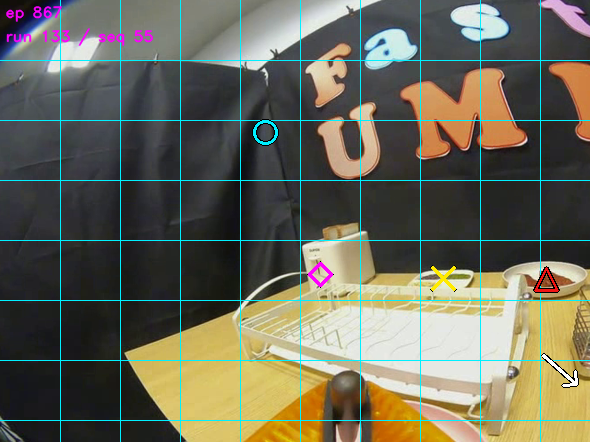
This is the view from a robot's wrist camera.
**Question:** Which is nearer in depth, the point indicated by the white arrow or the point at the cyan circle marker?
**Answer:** the point indicated by the white arrow

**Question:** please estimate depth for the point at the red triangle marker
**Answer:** 42.1 cm

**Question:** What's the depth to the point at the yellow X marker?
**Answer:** 61.4 cm

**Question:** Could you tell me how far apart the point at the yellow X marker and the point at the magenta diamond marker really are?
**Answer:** 30.3 cm

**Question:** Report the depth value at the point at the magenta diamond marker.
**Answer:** 69.8 cm

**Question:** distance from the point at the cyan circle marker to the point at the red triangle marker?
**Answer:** 123.0 cm

